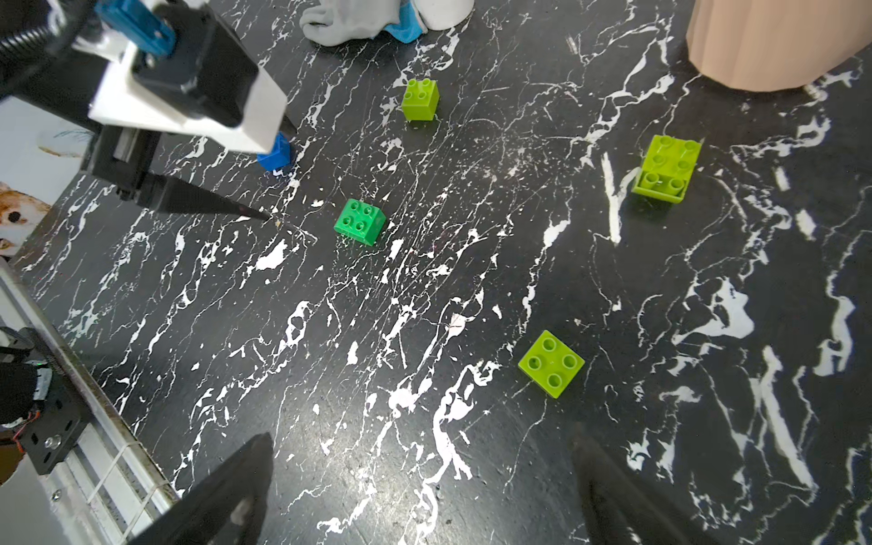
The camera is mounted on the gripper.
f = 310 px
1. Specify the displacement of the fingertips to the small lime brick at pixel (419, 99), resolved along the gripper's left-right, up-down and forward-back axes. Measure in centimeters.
0.8 centimeters left / 9.9 centimeters up / 29.9 centimeters forward
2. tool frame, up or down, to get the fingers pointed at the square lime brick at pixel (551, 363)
down
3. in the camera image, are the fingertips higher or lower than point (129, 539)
higher
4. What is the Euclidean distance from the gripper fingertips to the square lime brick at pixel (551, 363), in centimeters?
14.8 centimeters
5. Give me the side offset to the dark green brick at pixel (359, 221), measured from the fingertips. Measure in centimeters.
6.4 centimeters left
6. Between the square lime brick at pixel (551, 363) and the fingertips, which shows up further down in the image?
the fingertips
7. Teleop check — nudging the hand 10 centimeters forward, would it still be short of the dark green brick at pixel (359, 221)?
yes
